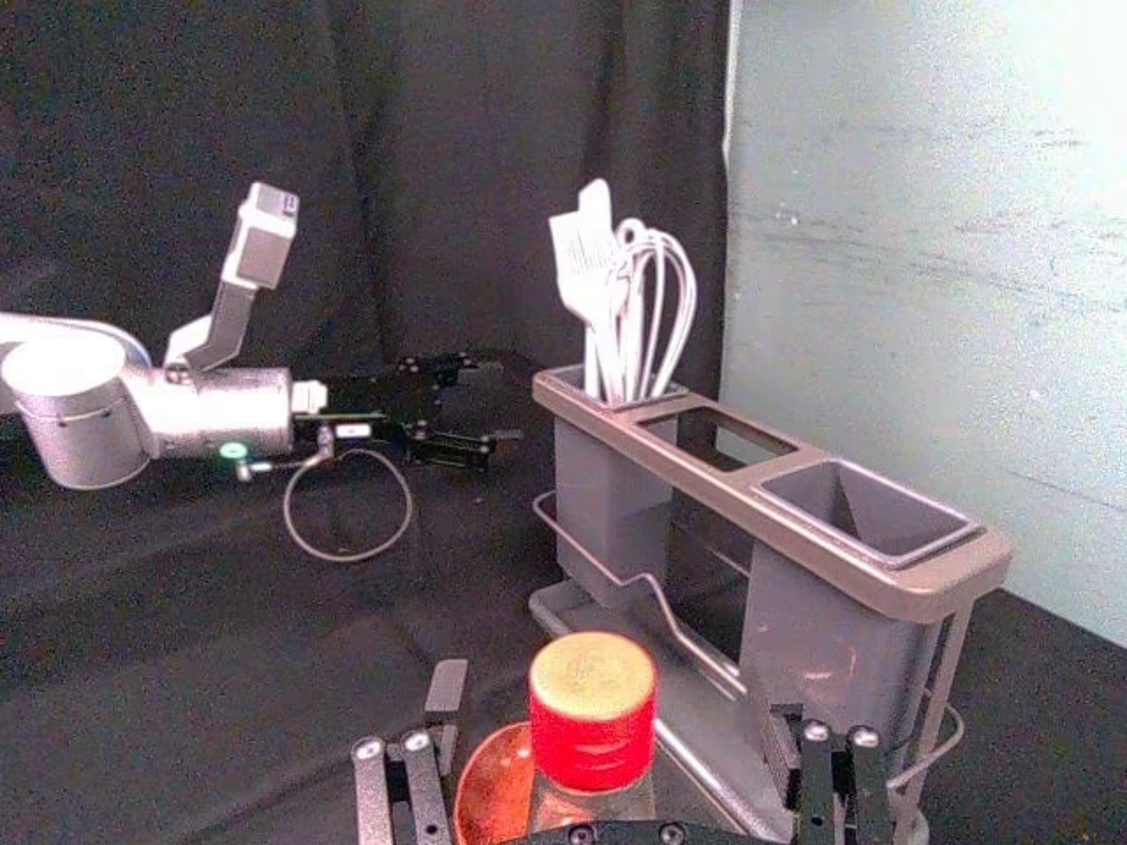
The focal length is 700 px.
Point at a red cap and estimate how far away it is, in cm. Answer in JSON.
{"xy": [594, 713], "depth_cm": 14.9}
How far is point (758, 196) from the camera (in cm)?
92.0
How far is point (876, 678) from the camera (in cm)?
23.5
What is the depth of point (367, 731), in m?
0.365
